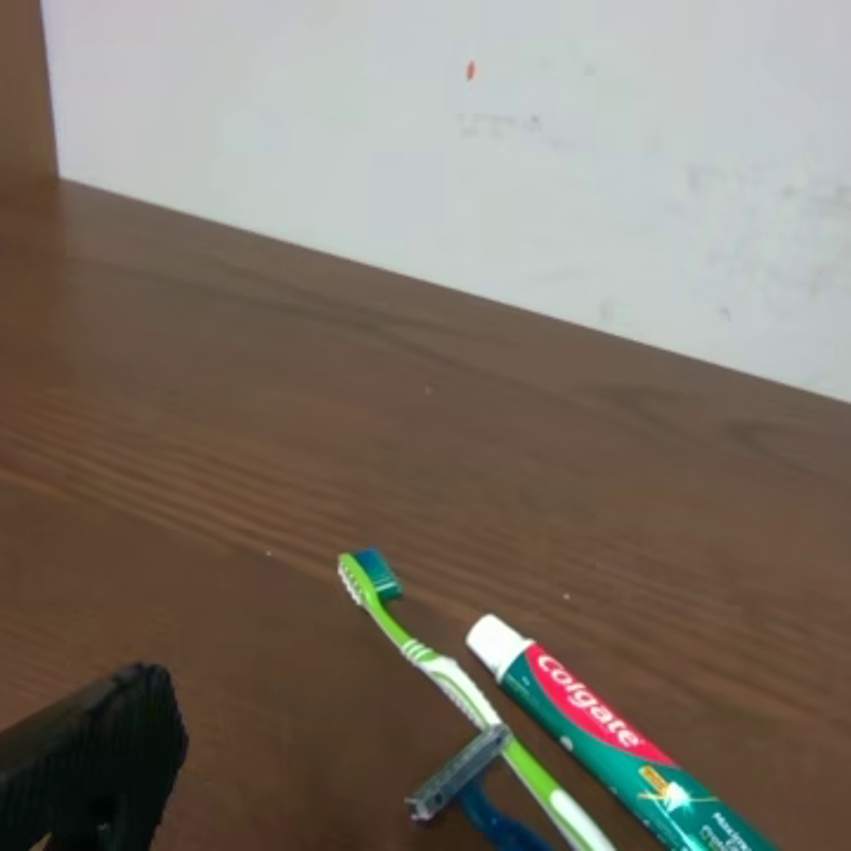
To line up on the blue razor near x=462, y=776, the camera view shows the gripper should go down.
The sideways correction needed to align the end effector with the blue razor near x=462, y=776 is two centimetres to the left.
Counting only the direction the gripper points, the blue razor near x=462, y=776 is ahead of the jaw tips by eleven centimetres.
